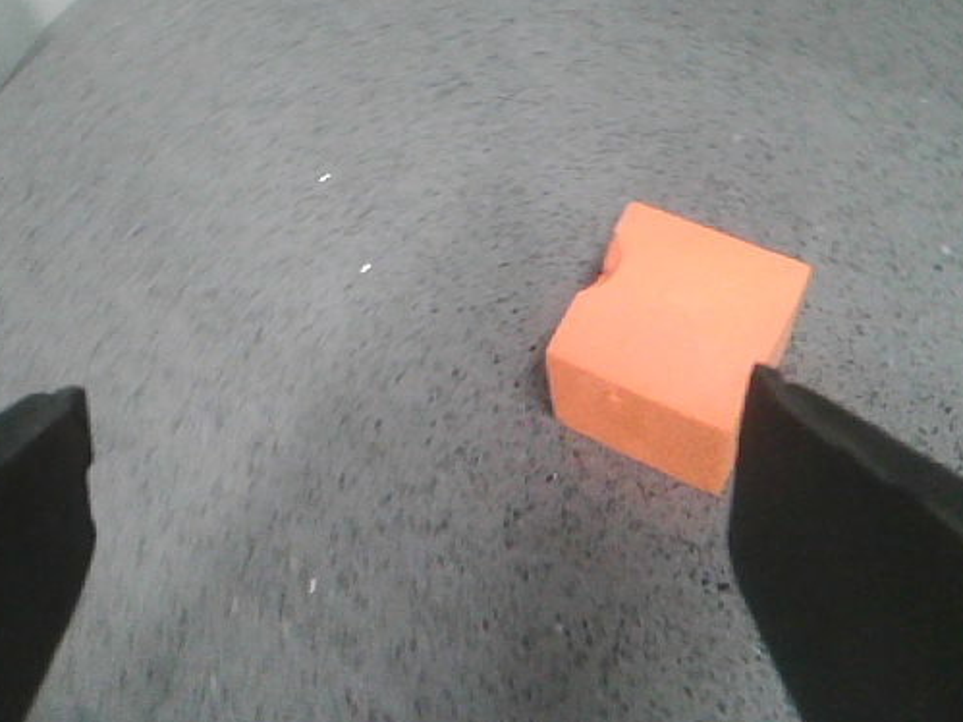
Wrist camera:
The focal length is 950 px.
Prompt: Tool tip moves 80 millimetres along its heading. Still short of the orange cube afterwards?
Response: yes

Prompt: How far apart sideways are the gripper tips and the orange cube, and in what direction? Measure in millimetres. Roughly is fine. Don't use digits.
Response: right by seventy-seven millimetres

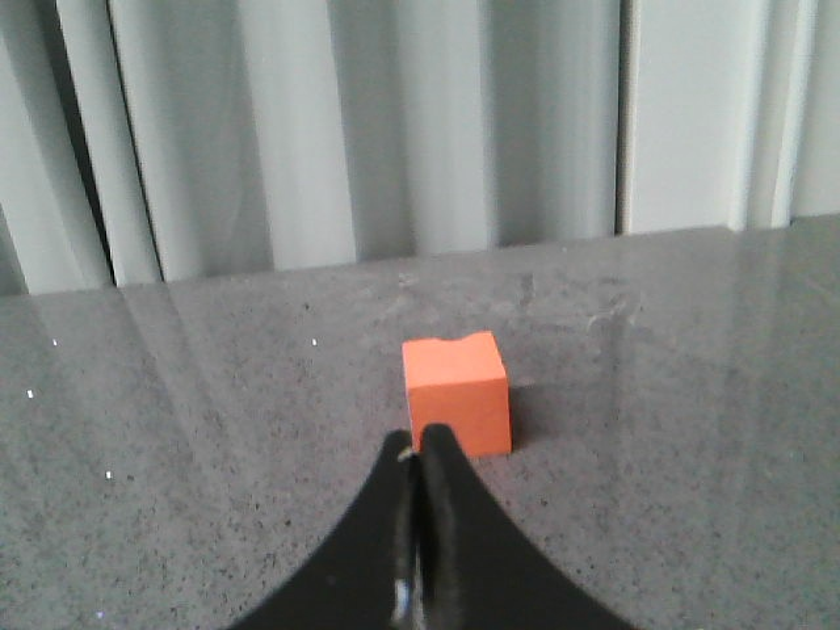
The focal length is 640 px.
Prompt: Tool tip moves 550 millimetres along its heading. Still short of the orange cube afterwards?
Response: no

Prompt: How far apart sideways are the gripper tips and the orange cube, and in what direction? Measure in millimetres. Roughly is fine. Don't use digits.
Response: right by twenty-one millimetres

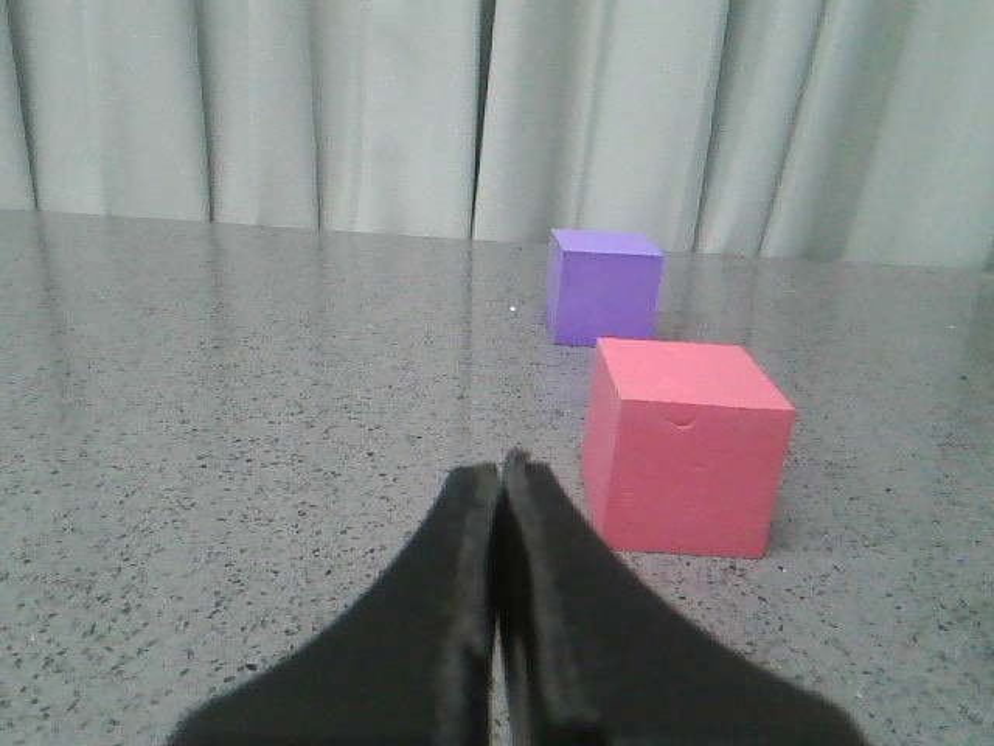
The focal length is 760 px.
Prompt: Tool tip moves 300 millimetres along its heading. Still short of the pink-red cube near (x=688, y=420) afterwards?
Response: no

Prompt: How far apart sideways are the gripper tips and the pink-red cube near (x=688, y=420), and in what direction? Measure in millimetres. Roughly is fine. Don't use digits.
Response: right by sixty-seven millimetres

